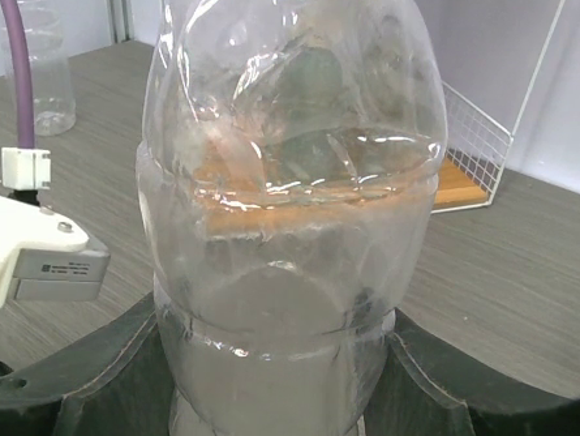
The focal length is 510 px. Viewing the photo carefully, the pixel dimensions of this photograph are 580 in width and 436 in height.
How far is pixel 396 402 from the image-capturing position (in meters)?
0.10

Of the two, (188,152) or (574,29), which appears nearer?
(188,152)

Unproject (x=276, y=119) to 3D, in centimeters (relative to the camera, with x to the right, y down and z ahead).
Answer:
(-0.2, -1.7, 8.9)

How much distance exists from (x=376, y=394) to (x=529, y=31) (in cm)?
55.5

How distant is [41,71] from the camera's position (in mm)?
530

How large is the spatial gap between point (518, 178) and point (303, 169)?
552 millimetres

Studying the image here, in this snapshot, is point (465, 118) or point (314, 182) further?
point (465, 118)

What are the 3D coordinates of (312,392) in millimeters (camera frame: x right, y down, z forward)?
(4, 34, 98)

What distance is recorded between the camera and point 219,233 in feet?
0.28

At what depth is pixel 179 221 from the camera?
8.9cm

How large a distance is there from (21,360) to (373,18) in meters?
0.33

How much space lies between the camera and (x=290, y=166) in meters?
0.09

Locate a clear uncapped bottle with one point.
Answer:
[291,223]

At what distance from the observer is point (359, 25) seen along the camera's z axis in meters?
0.09

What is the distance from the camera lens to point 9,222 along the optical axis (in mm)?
192

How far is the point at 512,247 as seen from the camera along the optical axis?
0.47m

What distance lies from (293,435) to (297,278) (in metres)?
0.04

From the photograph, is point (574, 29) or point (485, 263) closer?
point (485, 263)
